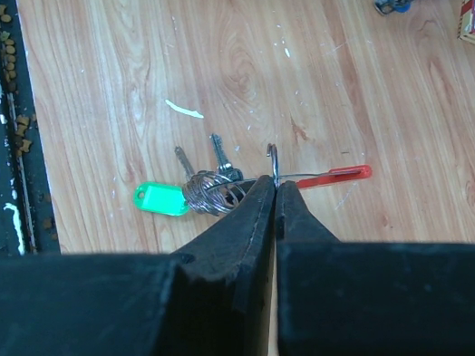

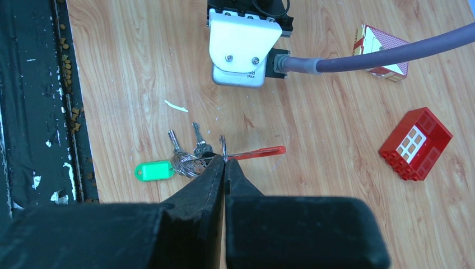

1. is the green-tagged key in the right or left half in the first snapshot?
left
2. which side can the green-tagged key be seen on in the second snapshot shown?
left
